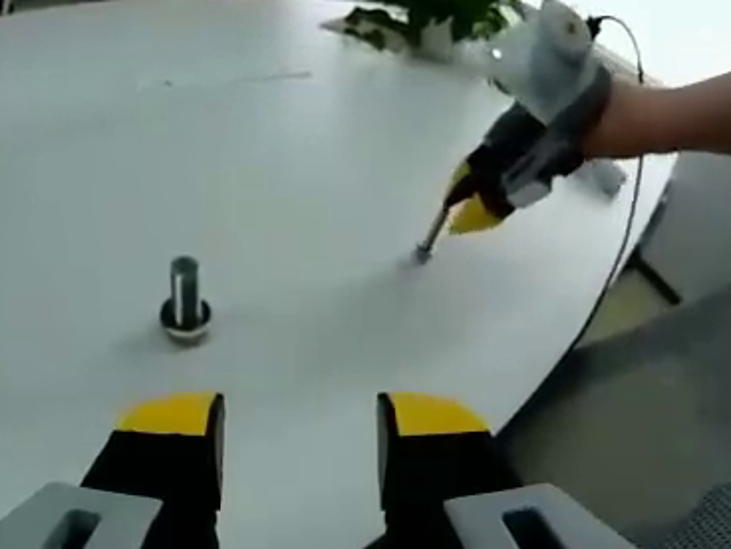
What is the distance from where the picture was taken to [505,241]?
1.584 feet

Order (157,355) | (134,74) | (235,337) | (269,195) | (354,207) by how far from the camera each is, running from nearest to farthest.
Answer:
1. (157,355)
2. (235,337)
3. (269,195)
4. (354,207)
5. (134,74)

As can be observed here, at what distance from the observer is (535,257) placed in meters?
0.479

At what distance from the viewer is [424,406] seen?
0.104 m

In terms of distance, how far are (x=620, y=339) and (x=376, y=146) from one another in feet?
5.711

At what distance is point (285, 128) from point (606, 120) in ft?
1.286

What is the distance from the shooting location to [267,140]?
0.481 meters

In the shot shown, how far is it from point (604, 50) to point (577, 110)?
101.80 inches

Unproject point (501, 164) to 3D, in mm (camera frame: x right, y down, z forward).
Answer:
(118, -89, 337)

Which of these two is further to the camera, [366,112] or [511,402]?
[366,112]

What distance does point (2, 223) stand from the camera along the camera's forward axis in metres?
0.272

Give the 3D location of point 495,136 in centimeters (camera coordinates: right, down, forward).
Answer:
(11.6, -11.4, 34.0)

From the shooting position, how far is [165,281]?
0.304m

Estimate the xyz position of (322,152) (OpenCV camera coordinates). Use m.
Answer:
(-0.050, -0.148, 0.497)

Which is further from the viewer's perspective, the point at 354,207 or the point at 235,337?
the point at 354,207

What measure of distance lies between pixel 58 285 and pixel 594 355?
1830mm

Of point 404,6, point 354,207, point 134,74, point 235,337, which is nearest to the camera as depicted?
point 235,337

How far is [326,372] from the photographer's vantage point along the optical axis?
0.977 ft

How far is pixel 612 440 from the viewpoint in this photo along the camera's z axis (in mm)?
1310

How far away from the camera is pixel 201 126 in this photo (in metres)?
0.464

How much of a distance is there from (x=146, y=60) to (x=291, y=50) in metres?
0.298

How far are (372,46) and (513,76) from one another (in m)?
0.788

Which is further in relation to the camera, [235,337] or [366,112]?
[366,112]
